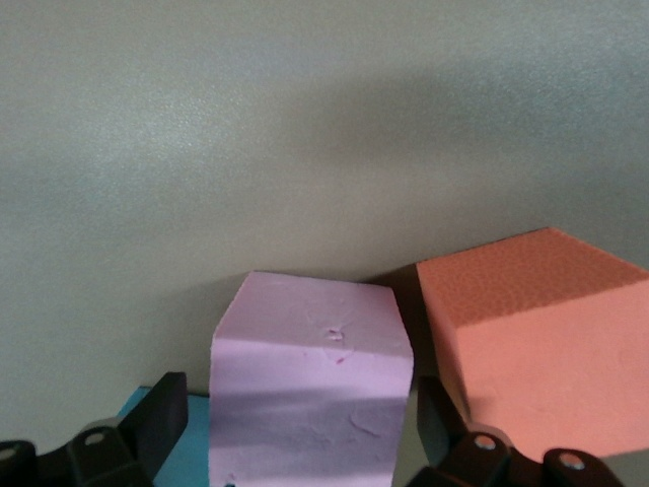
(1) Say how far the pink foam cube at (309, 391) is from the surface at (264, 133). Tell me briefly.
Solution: I get 101 mm.
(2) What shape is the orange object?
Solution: Roughly a cube
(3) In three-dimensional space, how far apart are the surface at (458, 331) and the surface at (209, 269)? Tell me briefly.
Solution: I get 111 mm.
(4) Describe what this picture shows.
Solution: A close-up from a robot gripper shows its dark fingers near several coloured blocks on a plain greyish surface.
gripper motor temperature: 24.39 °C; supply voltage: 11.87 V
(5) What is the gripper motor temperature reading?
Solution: 24.39 °C
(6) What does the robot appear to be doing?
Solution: It seems to be picking up a block.
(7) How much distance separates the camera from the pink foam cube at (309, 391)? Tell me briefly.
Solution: Roughly 125 mm from the viewpoint.
